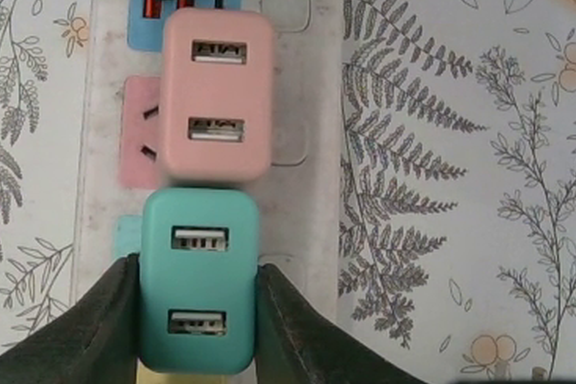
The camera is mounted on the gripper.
Prompt: To turn away from the teal plug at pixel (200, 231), should the wrist camera pan right or left?
Response: right

Prompt: Suppose a sheet of paper hides the photo's right half. Would most of the teal plug be hidden?
Response: no

